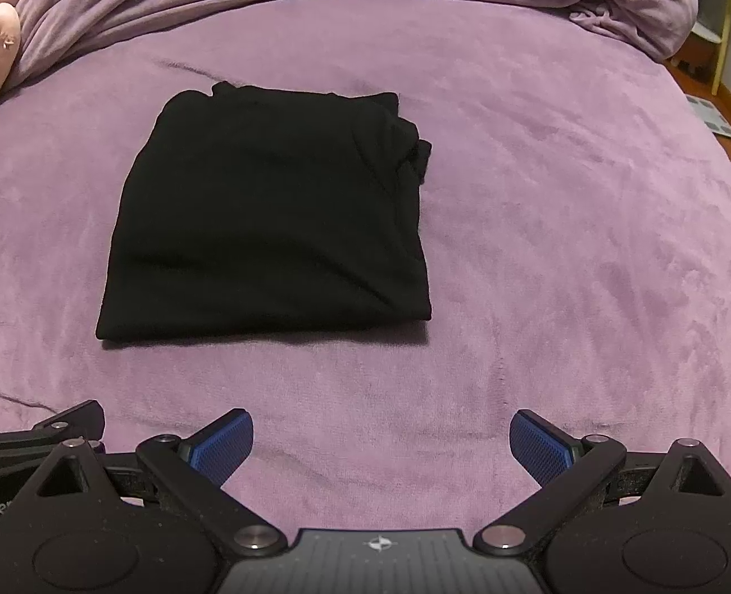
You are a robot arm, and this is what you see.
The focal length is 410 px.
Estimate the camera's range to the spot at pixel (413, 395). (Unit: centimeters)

Roughly 26.4 centimeters

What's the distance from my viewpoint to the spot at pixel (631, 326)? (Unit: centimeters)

Roughly 27.9 centimeters

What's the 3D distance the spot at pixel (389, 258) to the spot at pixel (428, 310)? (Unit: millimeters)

Roughly 42 millimeters

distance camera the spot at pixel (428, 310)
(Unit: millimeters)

Roughly 266 millimeters

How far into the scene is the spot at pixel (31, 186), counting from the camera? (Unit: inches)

Roughly 14.4 inches

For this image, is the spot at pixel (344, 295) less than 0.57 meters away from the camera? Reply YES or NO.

YES

